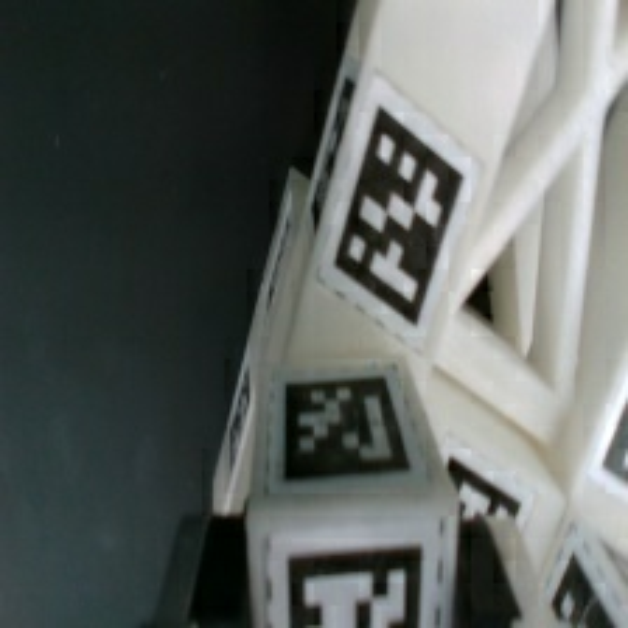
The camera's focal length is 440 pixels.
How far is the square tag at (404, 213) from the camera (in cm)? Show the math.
Actual size ≈ 2.8 cm
Opposite edges: (332, 190), (457, 230)
Apparent size = √((457 − 332)² + (230 − 190)²) = 131 px
Distance from the camera = focal length × actual size / apparent size = 440 × 2.8 / 131 = 9.4 cm
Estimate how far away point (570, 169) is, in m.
0.11
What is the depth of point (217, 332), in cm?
19.7
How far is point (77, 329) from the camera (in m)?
0.19
